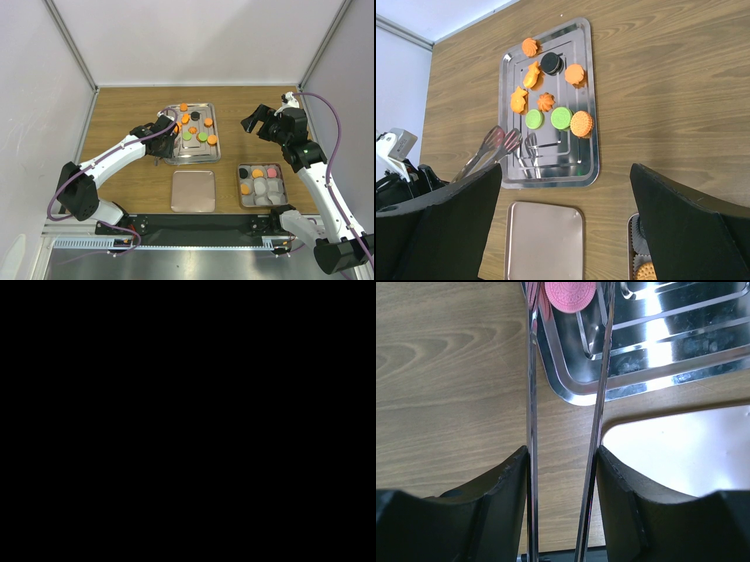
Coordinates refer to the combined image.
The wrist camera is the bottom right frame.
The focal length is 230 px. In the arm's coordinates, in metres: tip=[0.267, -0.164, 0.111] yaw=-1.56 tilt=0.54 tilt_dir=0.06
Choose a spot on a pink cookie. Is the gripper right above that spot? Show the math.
Pink cookie: at (569, 292)
Going straight down, the gripper lands at: (566, 408)
Error right in the image ≈ 0.004 m
Error up in the image ≈ 0.109 m
Image right, in the arm's axes = (cos(yaw), sin(yaw)) = (cos(-1.56), sin(-1.56)) = (0.011, -1.000)
Image up, in the arm's axes = (-sin(yaw), cos(yaw)) = (1.000, 0.011)
Move = error right × image right + error up × image up = 0.004 × (0.011, -1.000) + 0.109 × (1.000, 0.011) = (0.109, -0.003) m
Goal = tip + move = (0.267, -0.164) + (0.109, -0.003) = (0.376, -0.167) m
Distance to move = √(0.109² + (-0.003)²) = 0.109 m
Lined up (within 0.02 m)? 0.109 ≥ 0.02, so no
